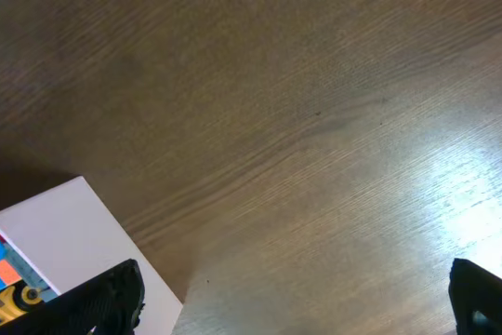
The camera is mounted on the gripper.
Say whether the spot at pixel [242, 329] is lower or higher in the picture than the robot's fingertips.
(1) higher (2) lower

(2)

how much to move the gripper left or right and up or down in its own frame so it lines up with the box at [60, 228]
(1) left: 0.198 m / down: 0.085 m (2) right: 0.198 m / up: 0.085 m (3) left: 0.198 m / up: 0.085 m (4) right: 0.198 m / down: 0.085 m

(1)

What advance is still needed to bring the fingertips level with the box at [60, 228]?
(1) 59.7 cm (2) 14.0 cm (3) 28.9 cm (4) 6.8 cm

(2)

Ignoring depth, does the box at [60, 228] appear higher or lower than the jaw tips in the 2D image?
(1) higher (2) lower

(1)

